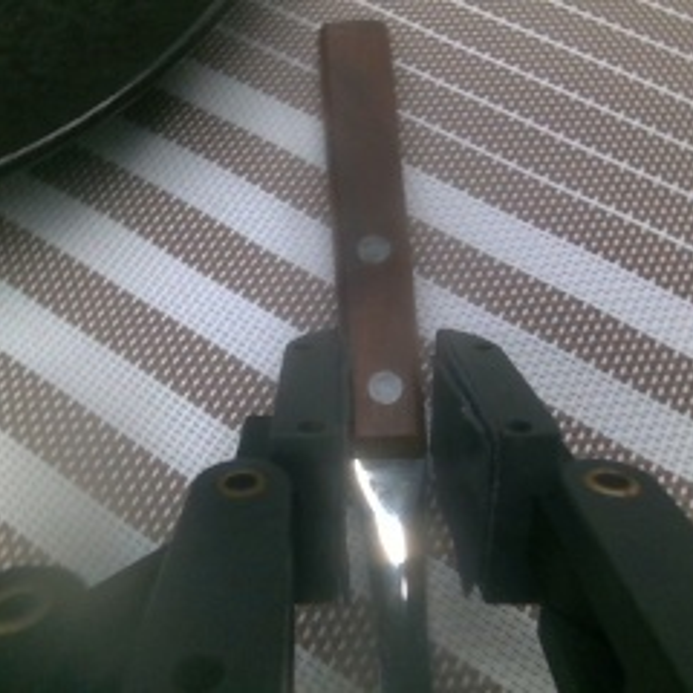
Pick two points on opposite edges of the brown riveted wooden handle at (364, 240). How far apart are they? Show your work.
True span ≈ 1.1 cm
Endpoints: (337, 243), (406, 237)
Span in the image = √((406 - 337)² + (243 - 237)²) = 69 px
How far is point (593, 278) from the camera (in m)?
0.12
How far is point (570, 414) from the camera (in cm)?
11.0
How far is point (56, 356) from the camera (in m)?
0.12
